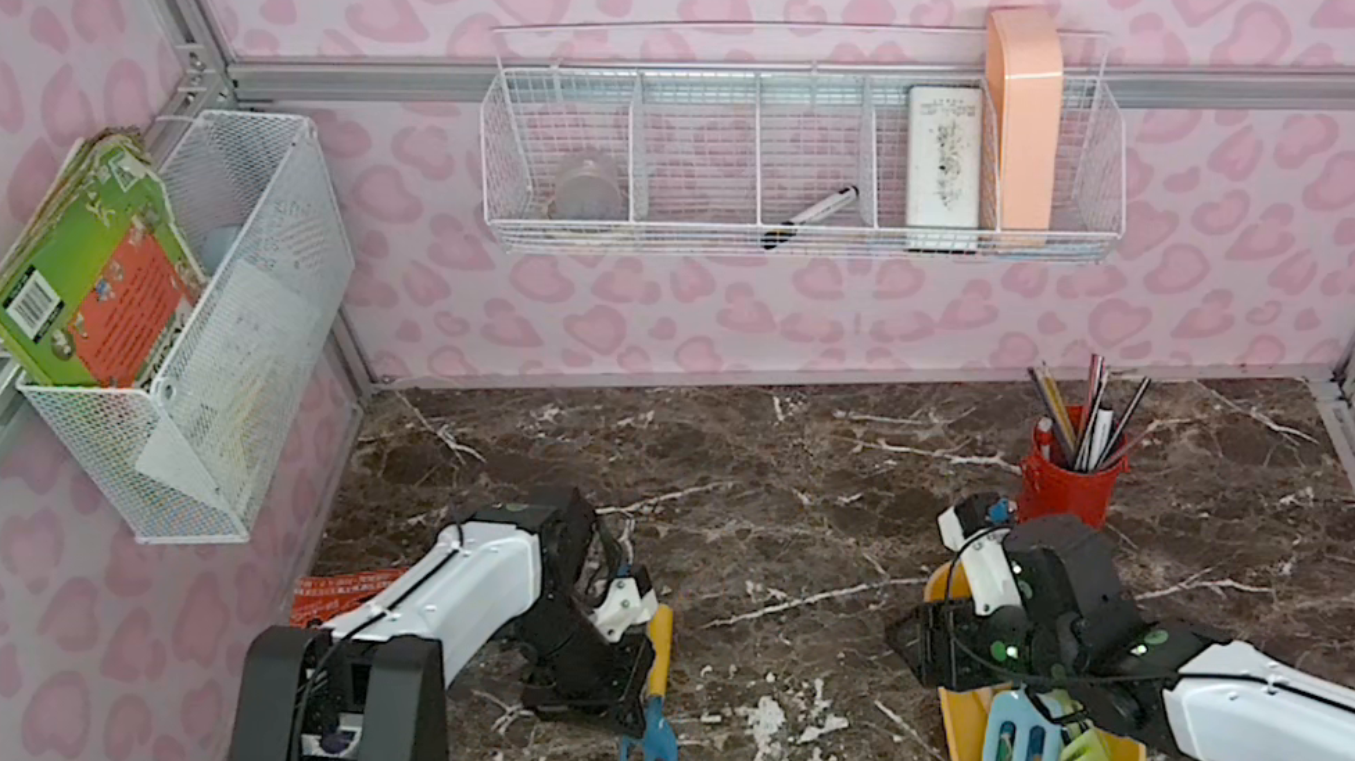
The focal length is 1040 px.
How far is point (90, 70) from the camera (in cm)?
82.0
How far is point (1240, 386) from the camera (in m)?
1.239
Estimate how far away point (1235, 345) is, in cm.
125.0
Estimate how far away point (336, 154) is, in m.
1.044
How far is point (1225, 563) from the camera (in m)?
1.066
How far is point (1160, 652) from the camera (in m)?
0.661
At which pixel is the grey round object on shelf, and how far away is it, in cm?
(585, 196), 98.1 cm
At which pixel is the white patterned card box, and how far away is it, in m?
(943, 124), 0.932 m
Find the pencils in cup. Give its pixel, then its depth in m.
(1090, 435), 1.047 m
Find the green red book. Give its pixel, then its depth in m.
(100, 284), 0.734 m
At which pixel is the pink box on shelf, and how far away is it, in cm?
(1025, 49), 83.1 cm
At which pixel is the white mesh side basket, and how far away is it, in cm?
(208, 451), 72.8 cm
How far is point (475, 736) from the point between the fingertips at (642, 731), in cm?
16.7
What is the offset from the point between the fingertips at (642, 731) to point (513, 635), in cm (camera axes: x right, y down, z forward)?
-7.5, -10.6, -13.6
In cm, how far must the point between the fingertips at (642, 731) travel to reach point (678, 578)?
19.2
